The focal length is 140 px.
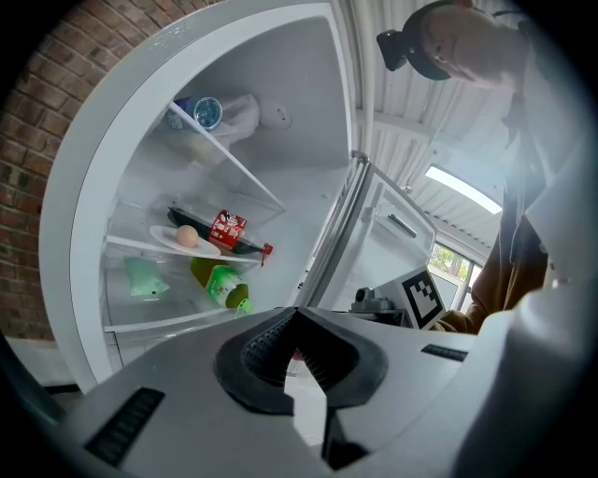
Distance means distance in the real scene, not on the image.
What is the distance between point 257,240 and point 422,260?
2.146 feet

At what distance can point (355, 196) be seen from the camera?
1.344 feet

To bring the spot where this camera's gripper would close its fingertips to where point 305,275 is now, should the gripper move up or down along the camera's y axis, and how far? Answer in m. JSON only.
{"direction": "down", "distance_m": 0.059}

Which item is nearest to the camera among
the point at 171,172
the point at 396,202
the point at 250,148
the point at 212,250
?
the point at 212,250

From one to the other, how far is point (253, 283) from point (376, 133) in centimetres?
220.9

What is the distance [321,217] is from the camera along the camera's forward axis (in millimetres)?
432

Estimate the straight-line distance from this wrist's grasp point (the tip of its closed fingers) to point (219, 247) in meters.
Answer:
0.335

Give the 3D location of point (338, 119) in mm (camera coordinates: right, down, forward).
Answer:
(101, -287, 274)

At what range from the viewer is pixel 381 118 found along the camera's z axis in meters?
1.140

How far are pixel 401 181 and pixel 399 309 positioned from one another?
9.294 feet

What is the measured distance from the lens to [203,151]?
0.906 feet

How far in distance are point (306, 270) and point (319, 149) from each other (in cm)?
38.5

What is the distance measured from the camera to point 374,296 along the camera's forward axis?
0.157m

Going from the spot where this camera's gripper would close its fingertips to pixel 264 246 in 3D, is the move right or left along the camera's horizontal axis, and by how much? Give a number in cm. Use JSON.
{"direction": "left", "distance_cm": 10.5}

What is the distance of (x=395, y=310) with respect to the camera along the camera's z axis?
0.347 ft

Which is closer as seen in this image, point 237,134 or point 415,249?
point 237,134

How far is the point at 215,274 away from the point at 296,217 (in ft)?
1.043

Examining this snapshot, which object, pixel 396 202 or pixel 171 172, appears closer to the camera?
pixel 171 172

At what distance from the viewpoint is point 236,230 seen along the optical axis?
0.356 metres

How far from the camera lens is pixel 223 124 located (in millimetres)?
264

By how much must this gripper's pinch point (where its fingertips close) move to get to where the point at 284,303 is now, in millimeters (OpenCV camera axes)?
(-46, 152, 306)

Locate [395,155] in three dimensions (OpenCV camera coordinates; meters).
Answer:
(1.442, -1.214, 1.634)

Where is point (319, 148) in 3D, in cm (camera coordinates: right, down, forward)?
(7.1, -28.7, 40.4)

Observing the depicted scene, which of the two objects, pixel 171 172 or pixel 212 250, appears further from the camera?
pixel 171 172

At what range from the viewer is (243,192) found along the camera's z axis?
55.1 cm

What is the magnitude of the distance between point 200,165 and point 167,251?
1.230ft

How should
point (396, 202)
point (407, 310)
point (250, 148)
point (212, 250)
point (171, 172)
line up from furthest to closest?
point (250, 148)
point (396, 202)
point (171, 172)
point (212, 250)
point (407, 310)
